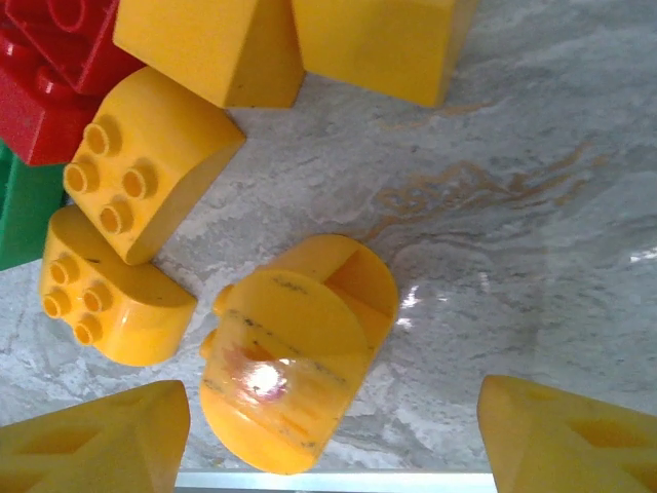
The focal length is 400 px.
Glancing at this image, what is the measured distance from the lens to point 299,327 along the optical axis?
0.091 m

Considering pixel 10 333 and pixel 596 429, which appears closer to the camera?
pixel 596 429

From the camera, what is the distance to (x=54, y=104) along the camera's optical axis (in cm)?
10.6

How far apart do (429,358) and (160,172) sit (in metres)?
0.093

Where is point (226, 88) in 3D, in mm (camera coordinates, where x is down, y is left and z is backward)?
(-32, 21, -82)

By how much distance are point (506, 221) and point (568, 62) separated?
3.6 centimetres

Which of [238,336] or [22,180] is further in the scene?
[22,180]

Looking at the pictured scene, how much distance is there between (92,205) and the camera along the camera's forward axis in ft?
0.407

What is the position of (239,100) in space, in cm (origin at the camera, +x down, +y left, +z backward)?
(-3.2, 2.0, -8.7)

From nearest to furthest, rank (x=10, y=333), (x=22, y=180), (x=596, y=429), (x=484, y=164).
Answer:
(x=596, y=429) → (x=484, y=164) → (x=22, y=180) → (x=10, y=333)

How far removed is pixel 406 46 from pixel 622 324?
0.081 meters

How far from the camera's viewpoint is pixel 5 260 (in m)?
0.147

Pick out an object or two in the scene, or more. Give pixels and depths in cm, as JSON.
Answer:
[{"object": "round-topped yellow lego", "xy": [293, 354], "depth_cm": 9.3}, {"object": "red lego", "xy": [51, 62], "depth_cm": 10.6}, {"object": "studded yellow lego", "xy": [144, 180], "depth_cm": 10.8}]

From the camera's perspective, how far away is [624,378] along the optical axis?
0.098 metres

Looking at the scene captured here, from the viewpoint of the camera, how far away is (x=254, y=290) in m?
0.093

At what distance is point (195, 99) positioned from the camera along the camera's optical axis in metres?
0.113

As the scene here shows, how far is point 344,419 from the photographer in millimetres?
135

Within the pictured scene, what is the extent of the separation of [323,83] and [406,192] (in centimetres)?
3.6
